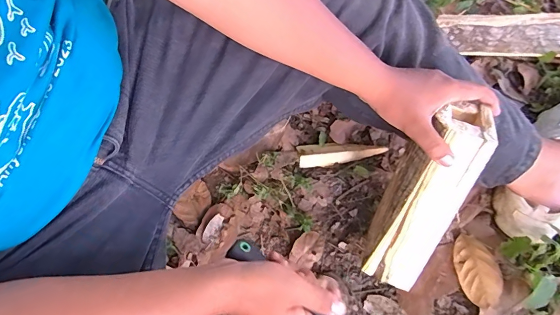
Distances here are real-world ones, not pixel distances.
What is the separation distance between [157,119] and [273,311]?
22.1 centimetres

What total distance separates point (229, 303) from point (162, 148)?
0.558 ft

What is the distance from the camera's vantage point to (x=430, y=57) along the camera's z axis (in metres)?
0.49

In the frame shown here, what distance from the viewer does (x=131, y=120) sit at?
360 millimetres

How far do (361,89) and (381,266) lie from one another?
27.6 cm

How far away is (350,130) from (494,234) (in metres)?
0.28

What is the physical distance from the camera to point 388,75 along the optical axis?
17.02 inches

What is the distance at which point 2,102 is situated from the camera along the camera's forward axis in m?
0.21

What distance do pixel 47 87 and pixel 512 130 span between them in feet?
1.91

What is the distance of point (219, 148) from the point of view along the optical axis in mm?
425

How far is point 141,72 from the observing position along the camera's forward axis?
1.231 feet

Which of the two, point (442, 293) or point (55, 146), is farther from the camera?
point (442, 293)

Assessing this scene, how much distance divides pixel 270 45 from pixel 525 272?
536 millimetres

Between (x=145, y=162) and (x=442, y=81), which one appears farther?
(x=442, y=81)

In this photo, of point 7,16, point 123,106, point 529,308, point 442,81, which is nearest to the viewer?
point 7,16

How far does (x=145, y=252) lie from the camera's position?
38.3cm

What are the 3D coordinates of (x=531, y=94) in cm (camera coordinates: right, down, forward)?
(46.1, -11.9, 73.6)

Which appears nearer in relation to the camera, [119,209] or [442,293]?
[119,209]

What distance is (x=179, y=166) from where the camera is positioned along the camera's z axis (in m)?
0.40

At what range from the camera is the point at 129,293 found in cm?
31.1

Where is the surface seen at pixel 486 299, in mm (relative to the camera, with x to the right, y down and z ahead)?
(297, 205, 584)

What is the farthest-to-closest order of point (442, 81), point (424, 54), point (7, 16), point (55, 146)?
point (424, 54), point (442, 81), point (55, 146), point (7, 16)

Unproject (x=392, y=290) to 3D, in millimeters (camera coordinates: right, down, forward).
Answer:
(173, 207, 610)
